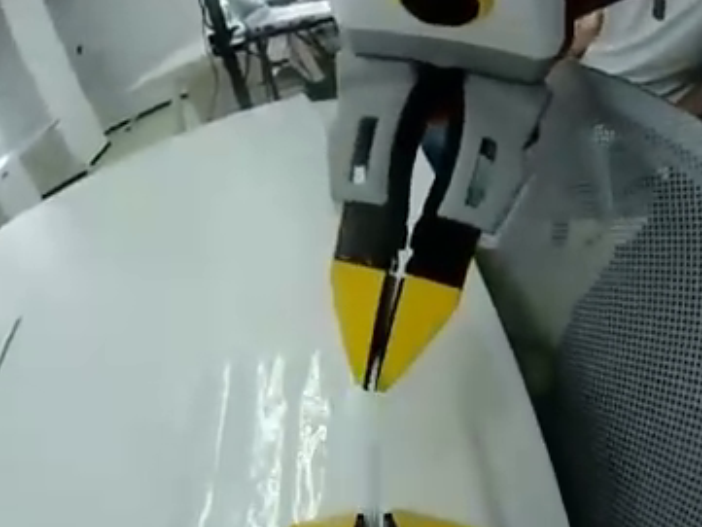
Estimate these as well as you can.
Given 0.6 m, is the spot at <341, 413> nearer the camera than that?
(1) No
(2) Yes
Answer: 2
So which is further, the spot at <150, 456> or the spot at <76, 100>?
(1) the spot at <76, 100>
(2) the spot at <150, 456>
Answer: 1
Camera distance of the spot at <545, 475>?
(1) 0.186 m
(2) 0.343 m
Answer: 1
